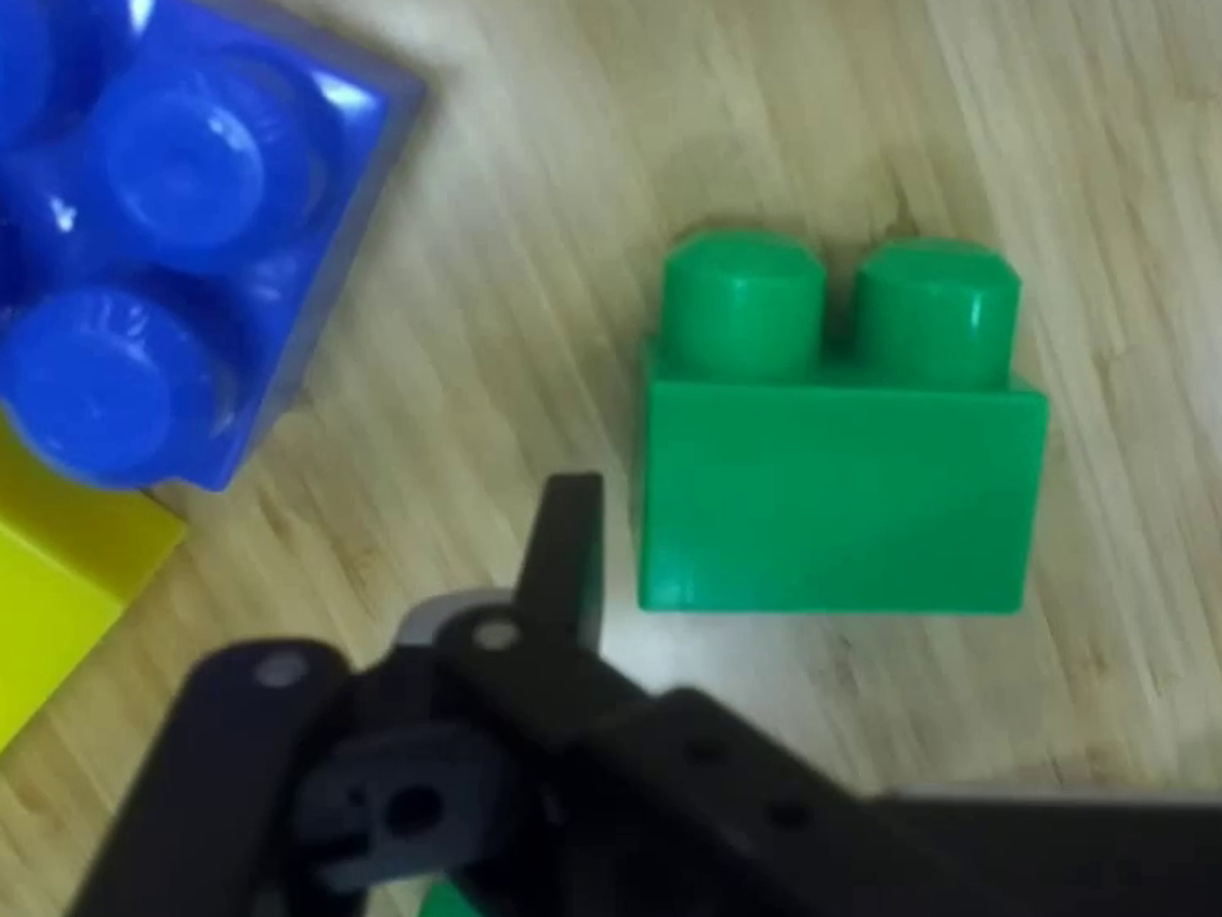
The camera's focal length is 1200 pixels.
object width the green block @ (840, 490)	2.4 inches
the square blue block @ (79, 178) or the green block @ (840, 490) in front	the square blue block
